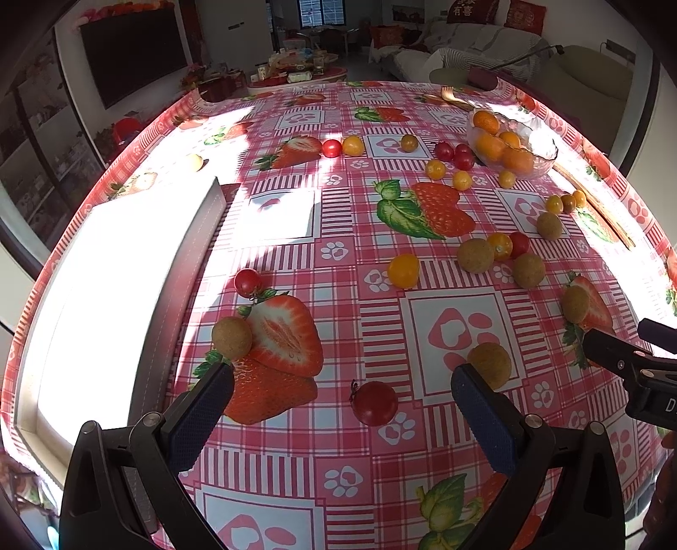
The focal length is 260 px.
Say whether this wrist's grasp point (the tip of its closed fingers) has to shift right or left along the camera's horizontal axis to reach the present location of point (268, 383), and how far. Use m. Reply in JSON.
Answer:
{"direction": "left", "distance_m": 0.041}

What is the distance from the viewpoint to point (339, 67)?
1.487 metres

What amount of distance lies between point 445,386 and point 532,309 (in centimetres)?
9.1

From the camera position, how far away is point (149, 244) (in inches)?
8.12

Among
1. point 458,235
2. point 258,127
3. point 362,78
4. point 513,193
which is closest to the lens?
point 458,235

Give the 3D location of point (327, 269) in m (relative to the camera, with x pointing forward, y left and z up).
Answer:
(0.180, 0.009, 0.013)

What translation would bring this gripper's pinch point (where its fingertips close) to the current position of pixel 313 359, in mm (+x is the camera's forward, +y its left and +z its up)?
(15, 16, -6)

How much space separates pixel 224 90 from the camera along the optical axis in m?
2.472

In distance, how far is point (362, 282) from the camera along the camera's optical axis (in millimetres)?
172

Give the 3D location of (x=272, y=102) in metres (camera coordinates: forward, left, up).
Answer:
(0.427, 0.143, 0.388)

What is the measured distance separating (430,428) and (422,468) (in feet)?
0.075

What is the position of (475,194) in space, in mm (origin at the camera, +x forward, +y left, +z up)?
(220, -132, 93)

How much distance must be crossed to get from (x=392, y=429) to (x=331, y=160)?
0.854 feet

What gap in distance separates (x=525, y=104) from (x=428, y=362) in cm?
62.2

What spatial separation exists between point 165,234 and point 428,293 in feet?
0.795

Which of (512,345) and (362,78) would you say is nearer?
(512,345)

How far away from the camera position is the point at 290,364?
5.69 inches

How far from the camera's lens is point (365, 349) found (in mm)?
147

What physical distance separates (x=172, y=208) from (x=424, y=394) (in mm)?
283

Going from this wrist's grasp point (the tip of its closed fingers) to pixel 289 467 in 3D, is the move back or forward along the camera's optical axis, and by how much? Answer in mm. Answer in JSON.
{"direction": "back", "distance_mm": 18}

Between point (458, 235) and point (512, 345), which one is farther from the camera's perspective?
point (458, 235)

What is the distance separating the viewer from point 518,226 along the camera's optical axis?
196mm

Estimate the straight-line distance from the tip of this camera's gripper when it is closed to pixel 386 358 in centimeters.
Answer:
2.9

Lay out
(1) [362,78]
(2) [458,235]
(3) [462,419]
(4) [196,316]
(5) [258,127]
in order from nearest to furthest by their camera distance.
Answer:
(3) [462,419] < (4) [196,316] < (2) [458,235] < (5) [258,127] < (1) [362,78]

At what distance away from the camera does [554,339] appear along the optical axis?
13.7 cm

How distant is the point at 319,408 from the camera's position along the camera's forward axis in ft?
0.427

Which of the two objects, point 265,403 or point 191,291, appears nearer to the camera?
point 265,403
